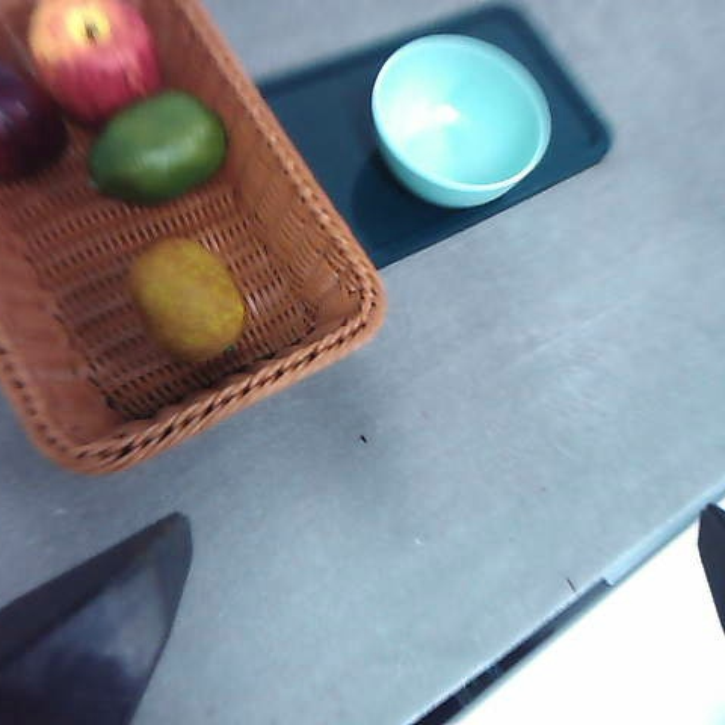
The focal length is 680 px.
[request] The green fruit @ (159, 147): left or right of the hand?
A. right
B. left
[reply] B
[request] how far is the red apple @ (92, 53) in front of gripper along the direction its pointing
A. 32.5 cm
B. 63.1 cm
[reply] A
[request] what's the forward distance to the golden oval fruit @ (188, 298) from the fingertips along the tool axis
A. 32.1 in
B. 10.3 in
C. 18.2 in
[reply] B
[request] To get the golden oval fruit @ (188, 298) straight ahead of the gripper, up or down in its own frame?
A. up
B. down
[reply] B
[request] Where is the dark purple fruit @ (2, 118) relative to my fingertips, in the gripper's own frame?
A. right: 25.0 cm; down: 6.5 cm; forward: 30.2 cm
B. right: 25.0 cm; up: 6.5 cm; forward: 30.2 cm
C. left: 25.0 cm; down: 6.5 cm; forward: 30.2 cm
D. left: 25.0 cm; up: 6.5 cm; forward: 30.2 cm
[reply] D
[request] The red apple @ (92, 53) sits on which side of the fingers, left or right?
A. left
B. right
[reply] A
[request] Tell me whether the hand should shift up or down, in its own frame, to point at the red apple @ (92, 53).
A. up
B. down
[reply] A
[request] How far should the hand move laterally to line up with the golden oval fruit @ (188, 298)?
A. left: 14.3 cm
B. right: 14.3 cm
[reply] A
